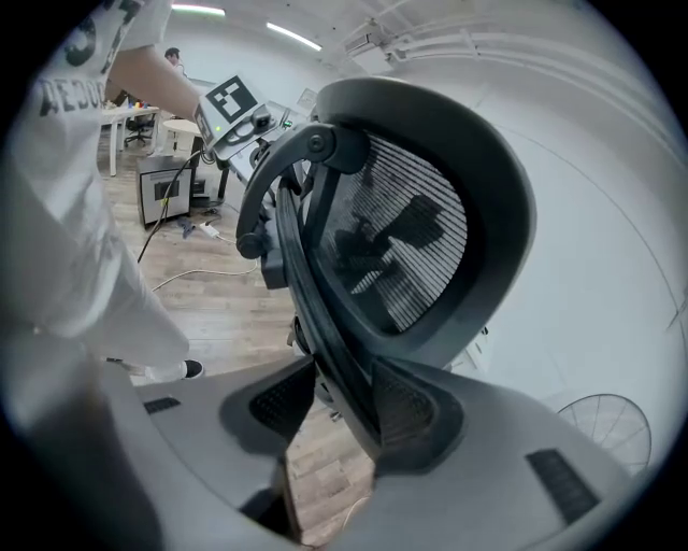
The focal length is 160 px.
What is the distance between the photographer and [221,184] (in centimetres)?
138.0

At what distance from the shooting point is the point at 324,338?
0.112m

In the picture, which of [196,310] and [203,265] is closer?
[196,310]

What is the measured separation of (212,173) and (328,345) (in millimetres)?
2066

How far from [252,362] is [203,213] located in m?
1.387

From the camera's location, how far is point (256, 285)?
1.059 metres

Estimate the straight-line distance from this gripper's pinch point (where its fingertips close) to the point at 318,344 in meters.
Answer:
0.013

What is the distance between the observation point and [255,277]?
1.097 meters

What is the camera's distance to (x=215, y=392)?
0.170ft

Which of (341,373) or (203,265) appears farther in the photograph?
(203,265)

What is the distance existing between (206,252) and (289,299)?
2.392 ft

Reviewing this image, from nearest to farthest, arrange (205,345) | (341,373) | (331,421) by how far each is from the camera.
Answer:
1. (341,373)
2. (205,345)
3. (331,421)

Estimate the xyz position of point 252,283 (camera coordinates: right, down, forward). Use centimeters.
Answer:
(-65.8, 6.9, 104.8)

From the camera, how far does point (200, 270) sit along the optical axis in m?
0.868

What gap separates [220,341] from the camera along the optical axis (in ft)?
2.291

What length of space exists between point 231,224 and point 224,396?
167.8cm

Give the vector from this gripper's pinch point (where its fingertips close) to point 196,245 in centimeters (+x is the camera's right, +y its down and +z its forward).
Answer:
(-111.3, -26.3, 84.3)

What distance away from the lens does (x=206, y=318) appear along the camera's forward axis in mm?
727

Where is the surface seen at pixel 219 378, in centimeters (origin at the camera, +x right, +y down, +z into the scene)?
(-6.1, 5.1, 5.8)

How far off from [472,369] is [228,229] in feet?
6.342

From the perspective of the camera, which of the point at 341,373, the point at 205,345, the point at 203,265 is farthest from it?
the point at 203,265

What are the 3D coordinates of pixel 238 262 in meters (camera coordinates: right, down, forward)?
(-0.813, -0.089, 1.094)

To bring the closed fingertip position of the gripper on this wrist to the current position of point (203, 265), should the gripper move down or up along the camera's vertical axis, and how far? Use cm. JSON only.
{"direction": "up", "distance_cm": 11.2}

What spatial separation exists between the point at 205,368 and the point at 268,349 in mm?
347

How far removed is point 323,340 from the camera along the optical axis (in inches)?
4.38
